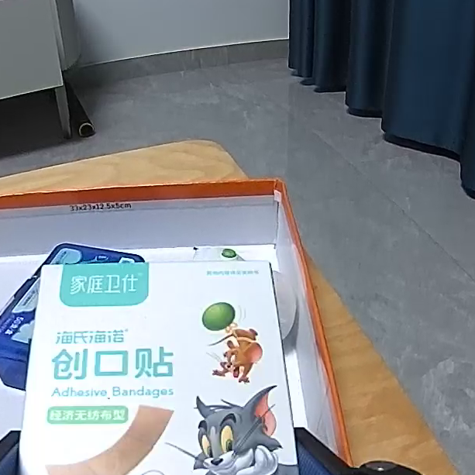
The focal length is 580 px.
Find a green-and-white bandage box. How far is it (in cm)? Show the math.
Position in the image: (163, 418)
Opposite edges: (21, 433), (291, 428)
Span in pixels = sqrt((291 - 21)^2 + (433 - 428)^2) = 270 px
Physical span ≈ 6.1 cm
Depth = focal length * physical span / span in pixels = 580 * 6.1 / 270 = 13.1 cm
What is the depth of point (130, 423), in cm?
12.8
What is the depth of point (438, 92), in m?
1.138
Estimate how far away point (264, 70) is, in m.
1.700
